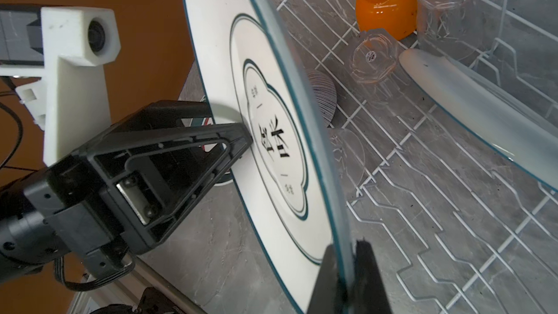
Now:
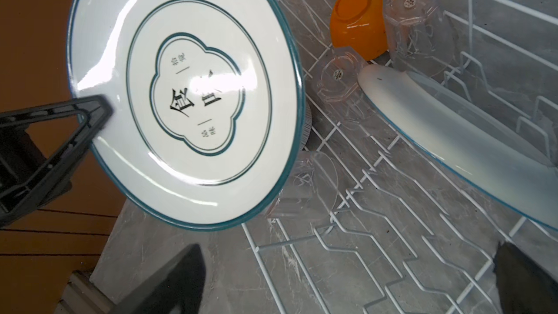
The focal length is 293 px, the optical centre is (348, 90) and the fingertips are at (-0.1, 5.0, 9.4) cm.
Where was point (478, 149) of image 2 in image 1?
[530, 137]
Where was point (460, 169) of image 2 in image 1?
[512, 156]
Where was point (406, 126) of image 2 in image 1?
[460, 113]
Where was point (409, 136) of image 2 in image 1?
[463, 123]
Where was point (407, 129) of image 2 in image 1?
[461, 116]
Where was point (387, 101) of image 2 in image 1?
[440, 89]
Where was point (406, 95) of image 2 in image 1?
[454, 83]
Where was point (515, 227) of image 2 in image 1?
[538, 206]
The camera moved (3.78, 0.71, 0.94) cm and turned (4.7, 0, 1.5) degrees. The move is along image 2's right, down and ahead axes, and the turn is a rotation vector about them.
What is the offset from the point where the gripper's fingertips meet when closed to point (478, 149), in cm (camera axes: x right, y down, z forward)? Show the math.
Match in image 1: (530, 137)
Lens distortion: small
With the camera's turn undone = (530, 137) rotated by (-4.7, 0, -1.5) degrees = (534, 157)
Parallax in x = 534 - 478 = 56 px
Pixels from centre = 534 - 348 = 186 px
Depth = (focal length * move right - pixels from centre * move ahead) / parallax = (293 * 3.78 - 186 * 0.94) / 56 = (1107.54 - 174.84) / 56 = 932.7 / 56 = 16.7 cm
Right of the camera ~ 7.4 cm
Down from the camera ~ 3.1 cm
From the fingertips = (right, down, depth) - fingertips = (7.4, 3.1, 16.7) - (-0.1, 5.0, 9.4) = (7.5, -1.9, 7.3) cm
Between the fingers? no
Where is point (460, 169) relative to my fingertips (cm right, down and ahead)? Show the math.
Match in image 1: (512, 156)
Lens distortion: small
With the camera's turn undone = (512, 156) rotated by (-4.7, 0, -1.5) degrees = (518, 177)
Parallax in x = 518 - 460 = 58 px
Pixels from centre = 518 - 348 = 170 px
Depth = (focal length * move right - pixels from centre * move ahead) / parallax = (293 * 3.78 - 170 * 0.94) / 58 = (1107.54 - 159.8) / 58 = 947.74 / 58 = 16.3 cm
Right of the camera ~ 6.3 cm
Down from the camera ~ 4.2 cm
From the fingertips = (right, down, depth) - fingertips = (6.3, 4.2, 16.3) - (-0.1, 5.0, 9.4) = (6.4, -0.8, 6.9) cm
Between the fingers? no
